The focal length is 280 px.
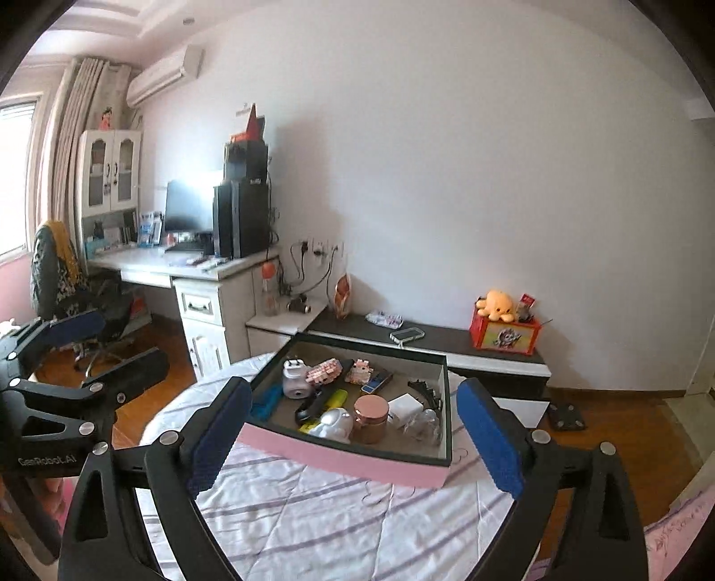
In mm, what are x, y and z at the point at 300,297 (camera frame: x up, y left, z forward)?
(46, 274, 1462)

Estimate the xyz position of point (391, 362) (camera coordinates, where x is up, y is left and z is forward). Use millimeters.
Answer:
(-99, -70, 478)

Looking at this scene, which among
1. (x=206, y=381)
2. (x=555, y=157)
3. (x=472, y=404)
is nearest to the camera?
(x=472, y=404)

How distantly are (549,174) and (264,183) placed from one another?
4.838 ft

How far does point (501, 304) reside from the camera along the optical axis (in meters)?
1.115

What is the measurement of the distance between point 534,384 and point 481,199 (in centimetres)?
91.2

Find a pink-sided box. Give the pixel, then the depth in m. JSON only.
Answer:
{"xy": [339, 461], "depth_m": 0.279}

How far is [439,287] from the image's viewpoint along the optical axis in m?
1.355

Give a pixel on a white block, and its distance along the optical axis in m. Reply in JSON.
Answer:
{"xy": [406, 409], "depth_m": 0.373}

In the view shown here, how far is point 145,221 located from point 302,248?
1432 mm

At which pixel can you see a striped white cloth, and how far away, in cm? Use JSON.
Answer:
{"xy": [335, 528], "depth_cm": 21.7}

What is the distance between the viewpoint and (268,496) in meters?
0.246

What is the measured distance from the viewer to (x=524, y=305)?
123.2 centimetres

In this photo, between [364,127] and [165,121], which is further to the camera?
[165,121]

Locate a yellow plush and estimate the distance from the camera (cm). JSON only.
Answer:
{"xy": [497, 305], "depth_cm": 112.4}

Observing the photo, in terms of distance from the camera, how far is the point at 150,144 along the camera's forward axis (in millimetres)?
1492

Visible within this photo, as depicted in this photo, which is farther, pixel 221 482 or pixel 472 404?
pixel 221 482

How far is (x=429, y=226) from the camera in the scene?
1.268 metres

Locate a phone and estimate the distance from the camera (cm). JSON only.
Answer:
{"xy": [406, 334], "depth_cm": 128.9}

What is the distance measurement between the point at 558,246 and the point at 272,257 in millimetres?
1536

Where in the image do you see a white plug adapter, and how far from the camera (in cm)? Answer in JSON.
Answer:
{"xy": [296, 380], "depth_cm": 39.6}

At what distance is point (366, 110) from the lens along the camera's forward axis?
1.139 m

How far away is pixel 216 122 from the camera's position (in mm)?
1328
